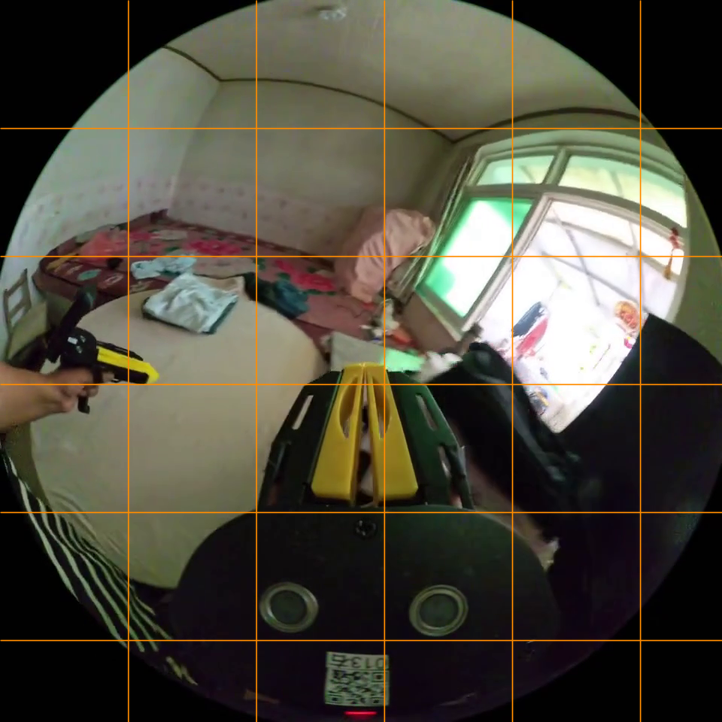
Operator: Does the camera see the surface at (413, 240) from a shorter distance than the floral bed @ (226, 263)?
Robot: Nope.
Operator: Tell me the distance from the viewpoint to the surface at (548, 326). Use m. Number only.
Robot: 2.83
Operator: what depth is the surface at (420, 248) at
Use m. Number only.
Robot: 1.57
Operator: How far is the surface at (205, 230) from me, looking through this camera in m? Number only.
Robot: 1.71
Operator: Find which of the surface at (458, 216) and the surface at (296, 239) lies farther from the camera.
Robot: surface at (296, 239)
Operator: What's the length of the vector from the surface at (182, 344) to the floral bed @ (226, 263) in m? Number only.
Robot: 1.05
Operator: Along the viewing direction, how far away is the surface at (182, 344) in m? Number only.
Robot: 0.51
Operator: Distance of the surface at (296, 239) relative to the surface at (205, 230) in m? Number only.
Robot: 1.12
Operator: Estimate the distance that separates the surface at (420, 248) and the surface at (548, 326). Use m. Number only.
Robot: 3.08
